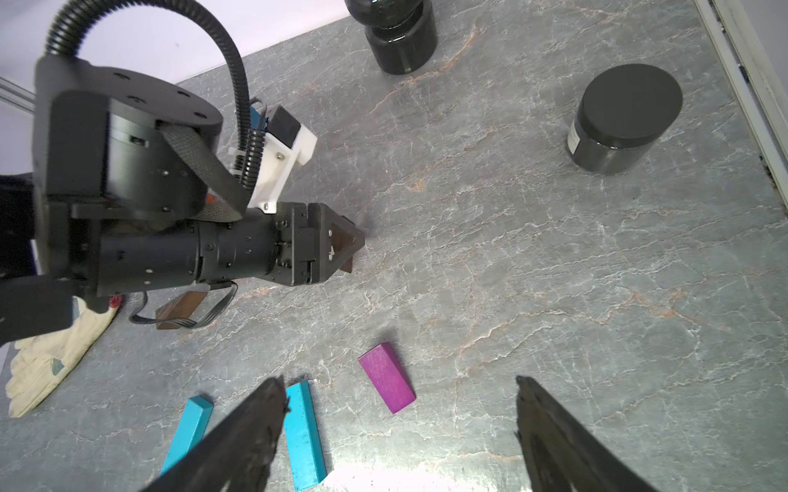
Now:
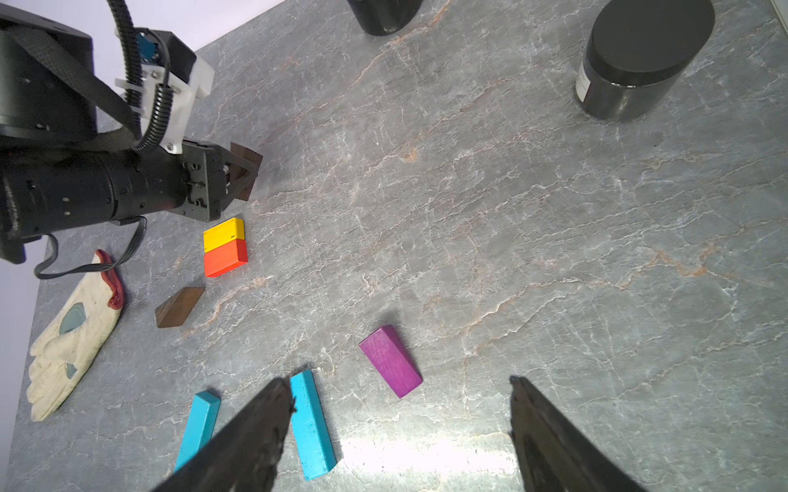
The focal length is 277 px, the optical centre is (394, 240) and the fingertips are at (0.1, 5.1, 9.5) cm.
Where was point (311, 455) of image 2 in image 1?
[303, 465]
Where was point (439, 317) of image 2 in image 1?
[435, 338]
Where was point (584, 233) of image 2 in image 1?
[570, 270]
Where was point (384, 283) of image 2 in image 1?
[385, 302]
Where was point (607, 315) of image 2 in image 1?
[588, 347]
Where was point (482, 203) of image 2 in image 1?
[480, 235]
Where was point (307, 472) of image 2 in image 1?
[297, 483]
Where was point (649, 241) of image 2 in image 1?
[626, 282]
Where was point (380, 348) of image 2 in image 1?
[378, 363]
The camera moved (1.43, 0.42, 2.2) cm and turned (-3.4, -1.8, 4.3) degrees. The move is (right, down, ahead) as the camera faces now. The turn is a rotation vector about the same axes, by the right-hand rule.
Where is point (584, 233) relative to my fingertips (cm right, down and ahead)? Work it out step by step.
Same point in image 1: (570, 270)
Lens distortion: small
Corrected for the turn = (570, 270) rotated by (3.4, 1.8, -4.3) degrees = (583, 240)
Parallax in y = 240 - 233 = 7 px, too small to triangulate
Depth ≈ 24.0 cm
Right of the camera = (x - centre x) * depth / focal length = (584 - 394) * 24.0 / 277 = 16.5 cm
Down from the camera = (y - centre y) * depth / focal length = (233 - 240) * 24.0 / 277 = -0.6 cm
Offset = (right, down, depth) - fingertips = (16.5, -0.6, 24.0) - (0.1, 5.1, 9.5) = (16.4, -5.7, 14.5) cm
Between the fingers? no
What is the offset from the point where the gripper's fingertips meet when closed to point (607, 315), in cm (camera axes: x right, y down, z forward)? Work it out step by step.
Same point in image 1: (588, 347)
Lens distortion: small
Corrected for the turn = (588, 347) rotated by (3.4, 1.8, -4.3) degrees = (604, 316)
Parallax in x = 604 - 607 = -3 px, too small to triangulate
Depth ≈ 22.4 cm
Right of the camera ≈ 17.3 cm
Down from the camera ≈ 5.7 cm
Offset = (right, down, depth) - fingertips = (17.3, 5.7, 22.4) - (0.1, 5.1, 9.5) = (17.2, 0.6, 12.9) cm
Between the fingers? no
